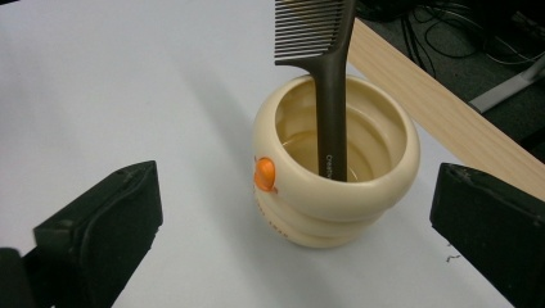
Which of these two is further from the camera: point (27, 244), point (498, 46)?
Point (498, 46)
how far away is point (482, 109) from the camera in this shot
About 111.1 centimeters
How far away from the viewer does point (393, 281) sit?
About 21.1 centimeters
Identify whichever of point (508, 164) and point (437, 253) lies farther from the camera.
Point (508, 164)
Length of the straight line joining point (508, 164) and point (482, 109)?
About 102.7 centimeters
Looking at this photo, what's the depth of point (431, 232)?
About 23.1 centimeters
